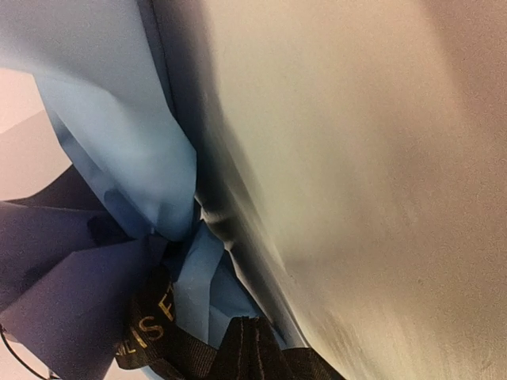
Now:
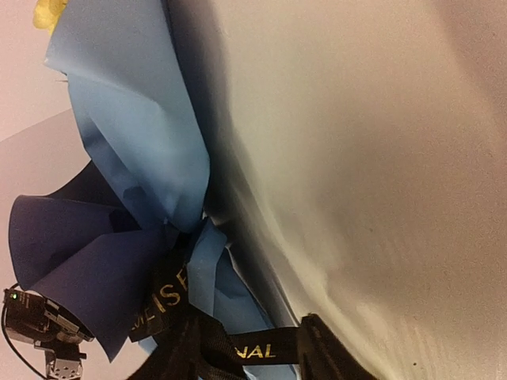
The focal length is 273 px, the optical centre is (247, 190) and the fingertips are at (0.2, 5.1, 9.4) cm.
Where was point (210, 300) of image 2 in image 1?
[204, 323]
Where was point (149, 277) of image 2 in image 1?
[128, 306]
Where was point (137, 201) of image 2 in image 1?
[118, 205]
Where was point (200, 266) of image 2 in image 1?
[191, 285]
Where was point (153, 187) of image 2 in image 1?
[129, 193]
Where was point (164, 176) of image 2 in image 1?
[139, 182]
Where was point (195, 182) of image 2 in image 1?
[176, 187]
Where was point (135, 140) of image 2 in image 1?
[99, 141]
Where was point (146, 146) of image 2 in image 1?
[115, 148]
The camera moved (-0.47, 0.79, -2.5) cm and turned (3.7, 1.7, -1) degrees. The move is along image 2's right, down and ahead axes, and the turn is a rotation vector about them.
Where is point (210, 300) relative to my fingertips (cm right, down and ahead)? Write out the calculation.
Match in image 1: (204, 323)
Lens distortion: too large to triangulate
Depth by eye: about 13.2 cm
Right of the camera: about -1.9 cm
Down from the camera: about 5.6 cm
Offset = (right, down, depth) - fingertips = (-1.9, 5.6, 13.2) - (0.2, 5.1, 9.4) = (-2.1, 0.5, 3.8) cm
If I closed now, would that point be between the fingertips? no
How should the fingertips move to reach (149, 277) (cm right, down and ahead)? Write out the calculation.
Match in image 1: (128, 306)
Lens distortion: too large to triangulate
Depth by eye: about 11.8 cm
Right of the camera: about -4.6 cm
Down from the camera: about 4.1 cm
Offset = (right, down, depth) - fingertips = (-4.6, 4.1, 11.8) - (0.2, 5.1, 9.4) = (-4.8, -1.0, 2.4) cm
If I closed now, would that point be between the fingertips? no
